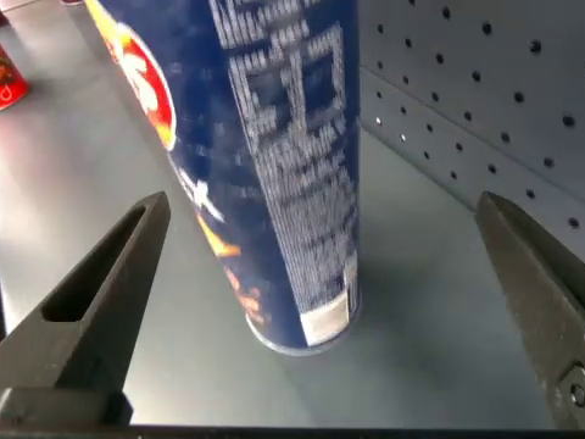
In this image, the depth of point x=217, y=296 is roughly 250 millimeters.
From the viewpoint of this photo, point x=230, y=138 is 102 millimeters away.
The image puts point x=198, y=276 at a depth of 261 millimeters.
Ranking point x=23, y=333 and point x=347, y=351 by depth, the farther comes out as point x=347, y=351.
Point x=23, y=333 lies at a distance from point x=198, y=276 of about 187 millimeters.
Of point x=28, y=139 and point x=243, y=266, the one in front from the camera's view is point x=243, y=266.
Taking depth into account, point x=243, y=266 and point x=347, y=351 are 99 millimeters apart.
